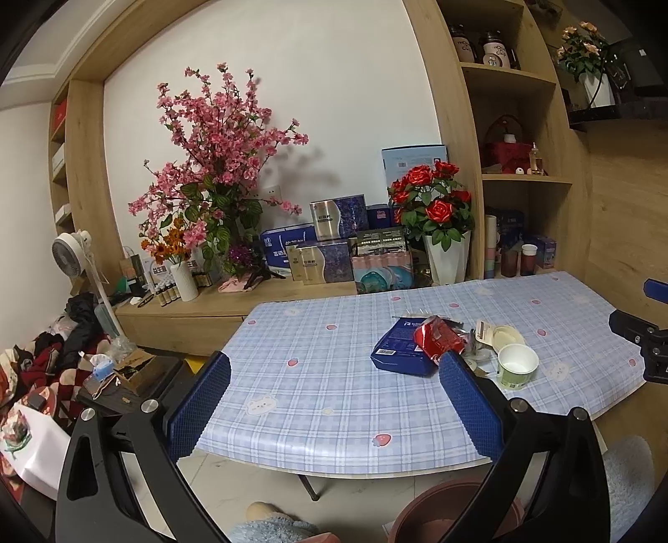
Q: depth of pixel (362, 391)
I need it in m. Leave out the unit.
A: 0.456
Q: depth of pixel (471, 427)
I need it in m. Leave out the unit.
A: 0.076
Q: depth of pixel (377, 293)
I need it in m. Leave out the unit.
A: 0.831
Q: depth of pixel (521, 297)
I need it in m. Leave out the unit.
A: 0.621
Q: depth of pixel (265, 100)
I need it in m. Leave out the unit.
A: 0.980
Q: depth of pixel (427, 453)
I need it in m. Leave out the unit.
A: 0.305
